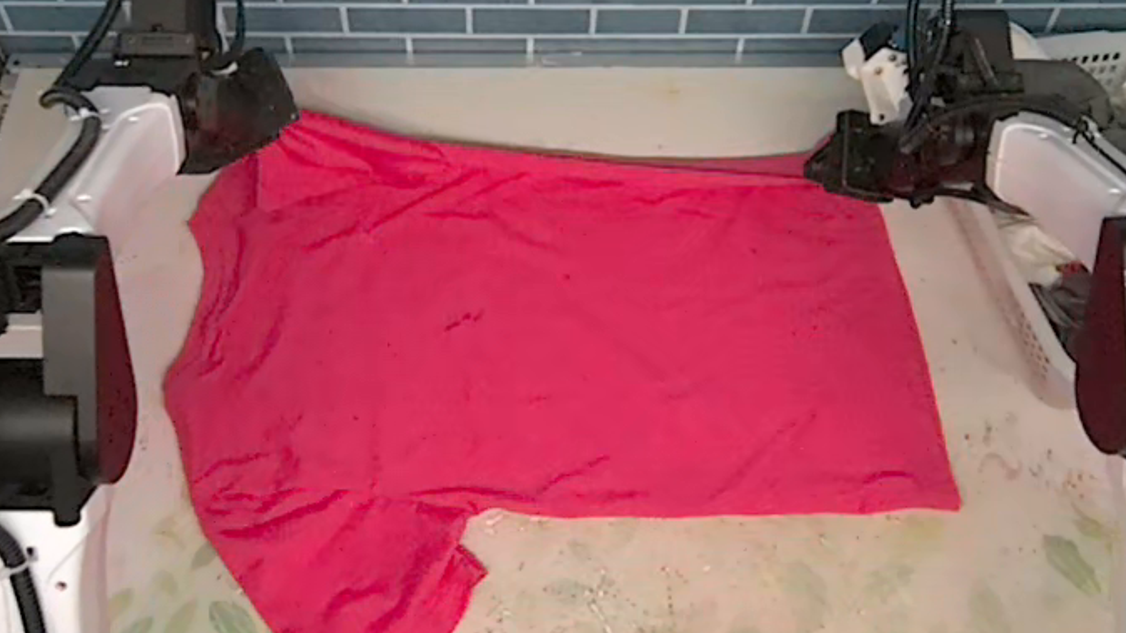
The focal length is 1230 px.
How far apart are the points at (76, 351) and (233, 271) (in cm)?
48.5
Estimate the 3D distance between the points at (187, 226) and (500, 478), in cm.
36.2
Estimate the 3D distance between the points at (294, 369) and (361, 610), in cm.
21.8
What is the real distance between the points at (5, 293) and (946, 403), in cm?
72.7
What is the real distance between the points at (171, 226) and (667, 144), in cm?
46.4
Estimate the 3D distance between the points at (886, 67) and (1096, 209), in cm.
34.8
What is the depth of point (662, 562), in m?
0.908
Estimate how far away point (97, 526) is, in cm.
63.2
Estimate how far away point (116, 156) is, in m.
0.691
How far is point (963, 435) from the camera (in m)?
0.979
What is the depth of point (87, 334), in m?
0.585
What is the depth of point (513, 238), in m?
1.090
